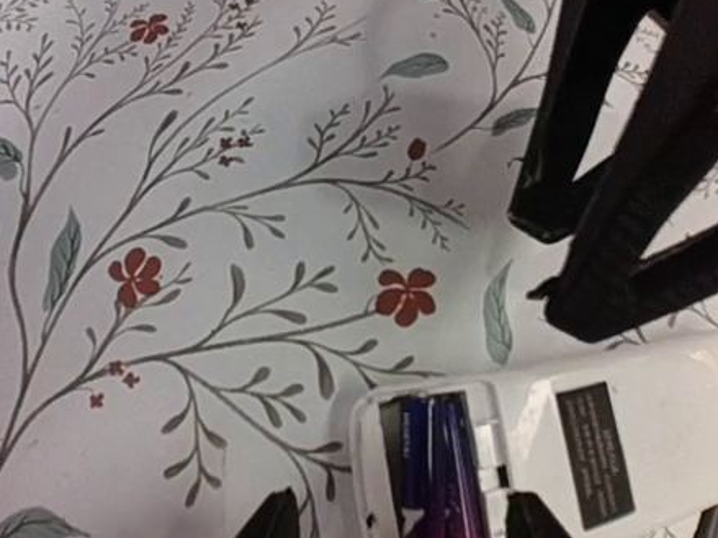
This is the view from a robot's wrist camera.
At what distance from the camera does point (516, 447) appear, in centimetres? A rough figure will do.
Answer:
13 cm, roughly.
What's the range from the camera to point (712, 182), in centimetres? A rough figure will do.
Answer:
Looks like 20 cm.
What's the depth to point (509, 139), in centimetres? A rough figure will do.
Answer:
18 cm or so.
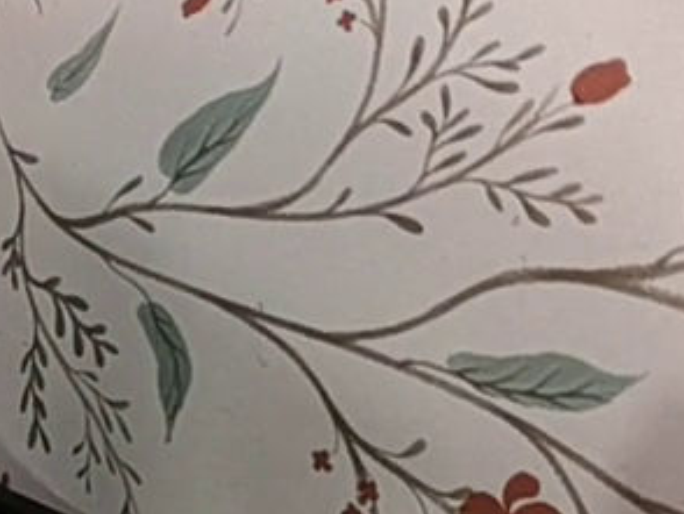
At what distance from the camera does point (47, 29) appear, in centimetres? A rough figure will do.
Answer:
18 cm, roughly.
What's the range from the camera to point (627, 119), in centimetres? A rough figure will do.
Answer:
Looks like 11 cm.
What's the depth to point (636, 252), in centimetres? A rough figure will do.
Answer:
11 cm or so.
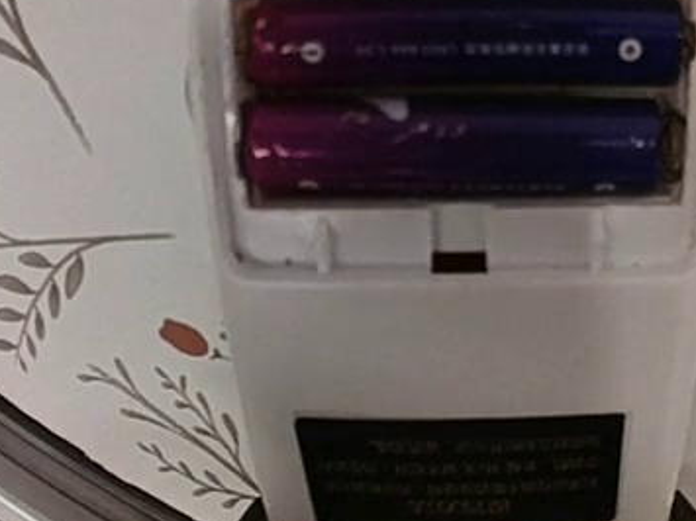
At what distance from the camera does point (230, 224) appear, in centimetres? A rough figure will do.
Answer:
7 cm, roughly.
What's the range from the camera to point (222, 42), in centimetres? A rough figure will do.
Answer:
Looks like 7 cm.
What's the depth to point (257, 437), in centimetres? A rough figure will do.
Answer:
8 cm or so.
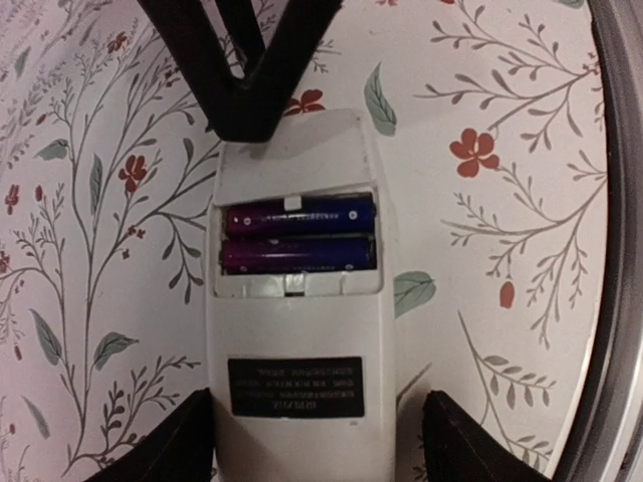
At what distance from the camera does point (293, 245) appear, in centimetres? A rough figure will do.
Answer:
9 cm, roughly.
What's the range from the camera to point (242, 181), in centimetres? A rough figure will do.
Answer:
Looks like 10 cm.
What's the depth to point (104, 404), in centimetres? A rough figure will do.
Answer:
11 cm or so.
